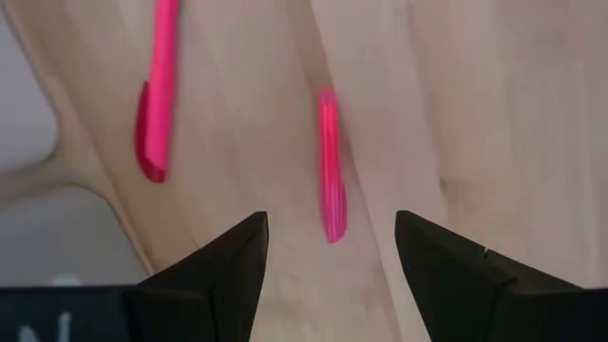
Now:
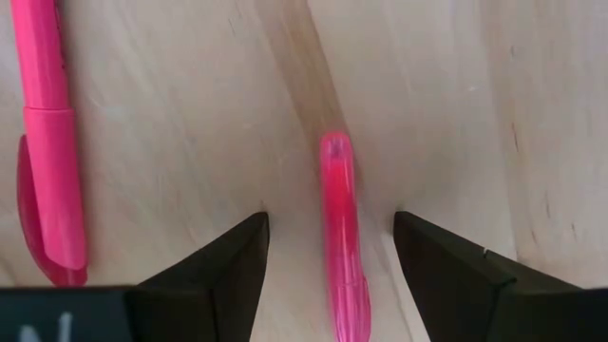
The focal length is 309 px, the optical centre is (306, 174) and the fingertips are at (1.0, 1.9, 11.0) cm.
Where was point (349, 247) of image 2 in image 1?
[335, 163]
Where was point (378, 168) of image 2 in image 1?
[352, 116]
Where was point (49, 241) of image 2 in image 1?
[151, 147]
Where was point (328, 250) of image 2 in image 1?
[320, 163]
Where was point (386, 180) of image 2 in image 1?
[357, 124]
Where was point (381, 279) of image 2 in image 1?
[353, 188]
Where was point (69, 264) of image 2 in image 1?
[158, 164]
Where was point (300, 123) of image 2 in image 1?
[307, 85]
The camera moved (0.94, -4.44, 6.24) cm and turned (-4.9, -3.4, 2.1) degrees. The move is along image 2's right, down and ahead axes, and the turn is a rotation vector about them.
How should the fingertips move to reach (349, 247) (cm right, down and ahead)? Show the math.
Same point in image 1: (335, 163)
Lens distortion: small
Corrected for the turn = (335, 163) rotated by (4.9, 3.4, -2.1) degrees = (353, 135)
Parallax in y = 135 - 247 = -112 px
Pixels from centre = 135 - 174 = -39 px
Depth = (focal length * move down - pixels from centre * move ahead) / parallax = (309 * (-4.44) - (-39) * 6.24) / (-112) = (-1371.96 - (-243.36)) / (-112) = -1128.6 / (-112) = 10.1 cm
Right of the camera = (x - centre x) * depth / focal length = (349 - 306) * 10.1 / 309 = 1.4 cm
Down from the camera = (y - centre y) * depth / focal length = (247 - 174) * 10.1 / 309 = 2.4 cm
Offset = (right, down, depth) - fingertips = (1.4, 2.4, 10.1) - (1.0, 1.9, 11.0) = (0.4, 0.5, -0.9) cm
Between the fingers? yes
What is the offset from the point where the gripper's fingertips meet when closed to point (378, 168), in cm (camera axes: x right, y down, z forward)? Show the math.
Same point in image 1: (352, 116)
Lens distortion: small
Corrected for the turn = (352, 116) rotated by (4.9, 3.4, -2.1) degrees = (369, 85)
Parallax in y = 85 - 168 = -83 px
Pixels from centre = 85 - 174 = -89 px
Depth = (focal length * move down - pixels from centre * move ahead) / parallax = (309 * (-4.44) - (-89) * 6.24) / (-83) = (-1371.96 - (-555.36)) / (-83) = -816.6 / (-83) = 9.8 cm
Right of the camera = (x - centre x) * depth / focal length = (378 - 306) * 9.8 / 309 = 2.3 cm
Down from the camera = (y - centre y) * depth / focal length = (168 - 174) * 9.8 / 309 = -0.2 cm
Offset = (right, down, depth) - fingertips = (2.3, -0.2, 9.8) - (1.0, 1.9, 11.0) = (1.3, -2.1, -1.2) cm
Between the fingers? no
